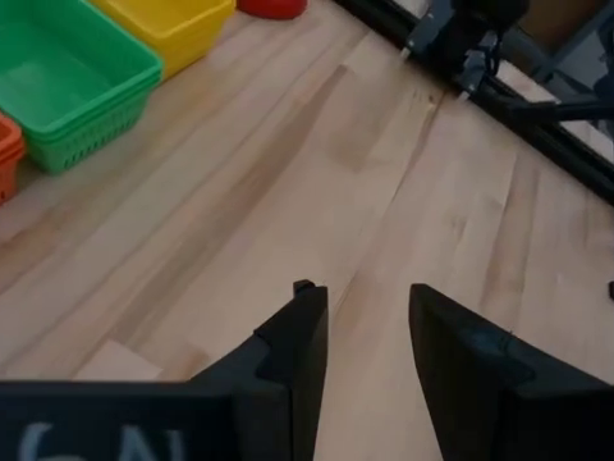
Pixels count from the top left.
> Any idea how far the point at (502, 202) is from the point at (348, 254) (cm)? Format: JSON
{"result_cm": 25.8}
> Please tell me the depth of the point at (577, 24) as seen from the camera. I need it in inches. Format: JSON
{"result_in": 77.9}
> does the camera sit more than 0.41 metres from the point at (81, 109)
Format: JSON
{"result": false}
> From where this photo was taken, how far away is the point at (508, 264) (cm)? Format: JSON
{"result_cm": 47.0}
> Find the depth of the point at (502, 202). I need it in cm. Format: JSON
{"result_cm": 52.4}
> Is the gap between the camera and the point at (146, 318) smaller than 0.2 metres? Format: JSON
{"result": false}
